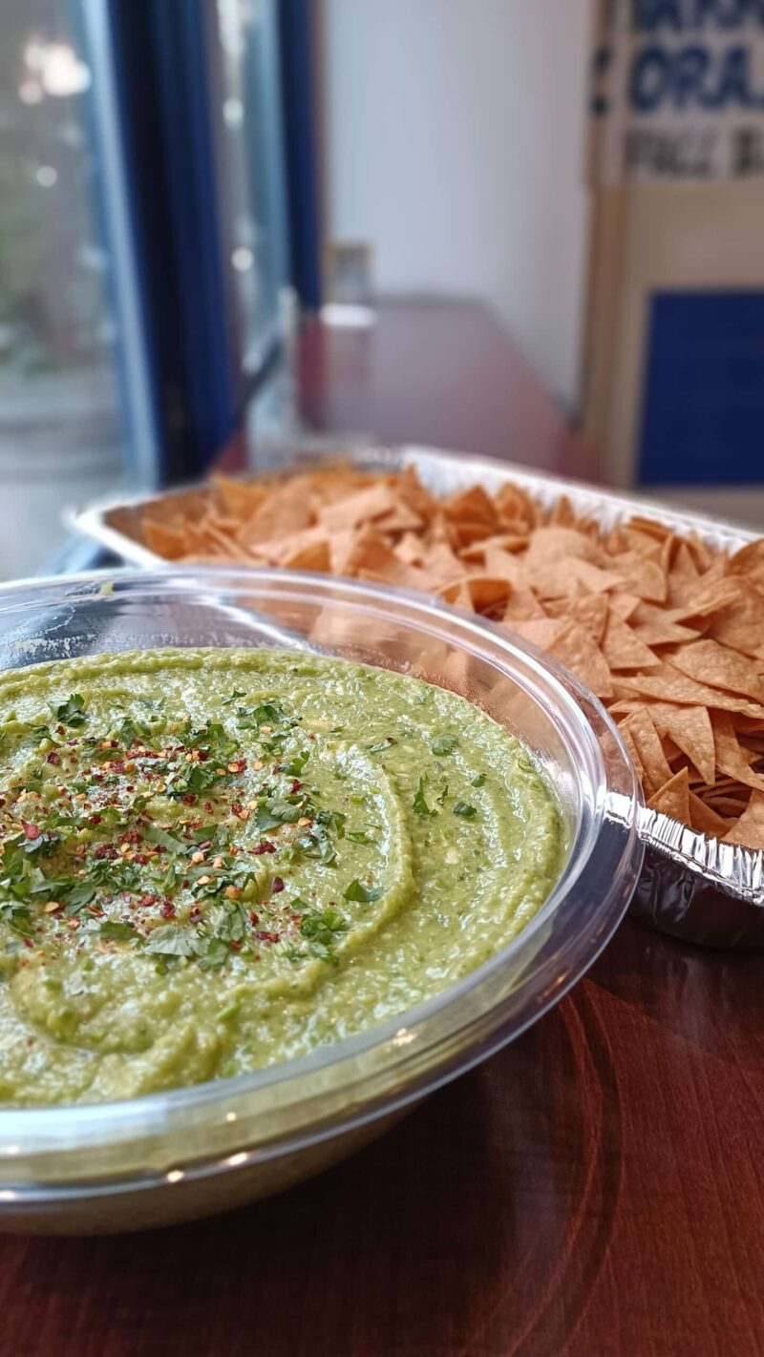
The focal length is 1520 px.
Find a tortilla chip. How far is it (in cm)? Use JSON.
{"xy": [689, 735], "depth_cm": 79.9}
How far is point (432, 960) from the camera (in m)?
0.662
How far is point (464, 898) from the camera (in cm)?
69.9
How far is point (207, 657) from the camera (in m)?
0.899
